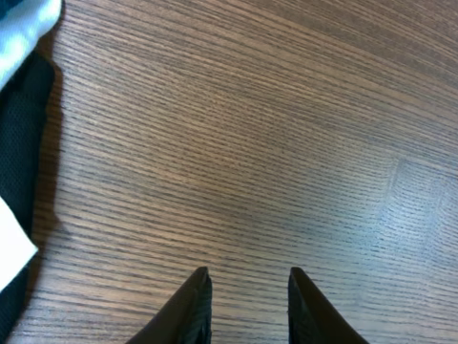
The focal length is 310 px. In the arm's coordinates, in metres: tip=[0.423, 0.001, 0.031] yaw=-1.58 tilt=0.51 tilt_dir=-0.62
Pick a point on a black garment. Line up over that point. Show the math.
Black garment: at (5, 134)
Spot straight below the gripper: (220, 245)
Error right in the picture ≈ -0.072 m
Error up in the picture ≈ 0.045 m
Picture right, in the arm's axes = (cos(yaw), sin(yaw)) = (cos(-1.58), sin(-1.58)) = (-0.009, -1.000)
Picture up, in the arm's axes = (-sin(yaw), cos(yaw)) = (1.000, -0.009)
Move = error right × picture right + error up × picture up = -0.072 × (-0.009, -1.000) + 0.045 × (1.000, -0.009) = (0.046, 0.072) m
New position = tip + move = (0.423, 0.001) + (0.046, 0.072) = (0.469, 0.073) m
Distance to move = √(0.046² + 0.072²) = 0.085 m
Lined up to begin with (within 0.02 m)? 0.085 ≥ 0.02, so no
